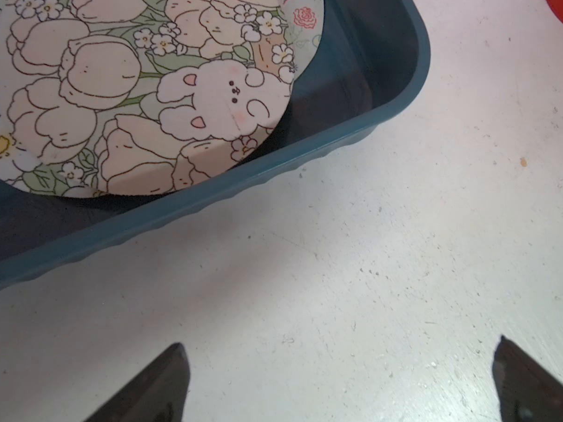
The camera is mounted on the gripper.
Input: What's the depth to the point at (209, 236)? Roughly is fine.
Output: 22 cm.
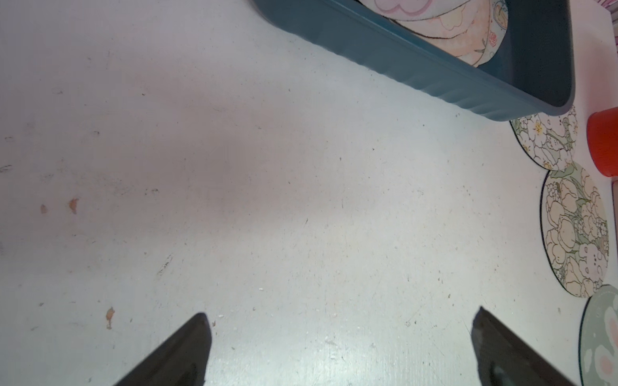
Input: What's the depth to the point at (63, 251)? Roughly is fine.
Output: 17 cm.
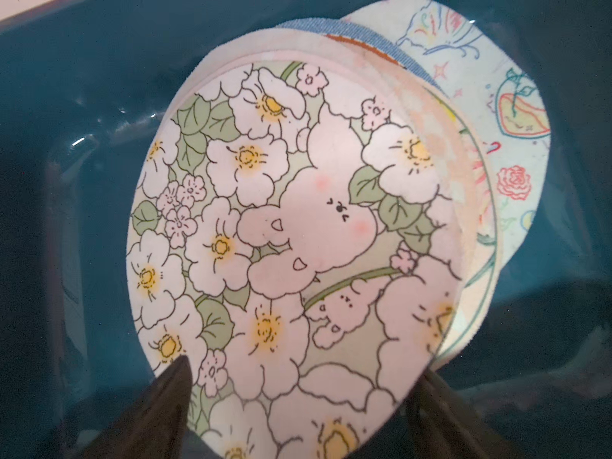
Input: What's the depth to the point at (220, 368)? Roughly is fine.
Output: 13 cm.
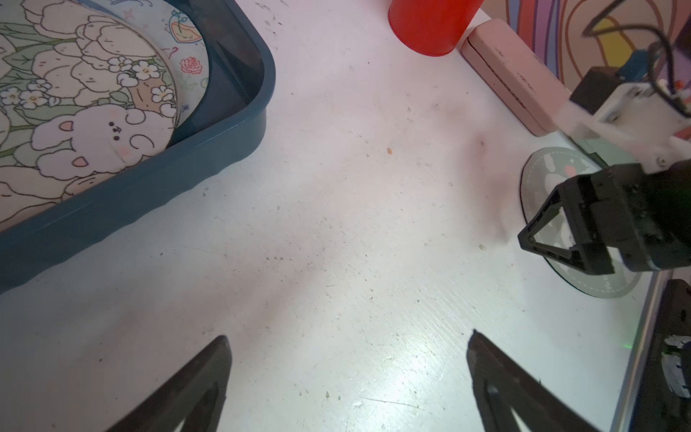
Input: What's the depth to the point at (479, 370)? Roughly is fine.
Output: 9 cm.
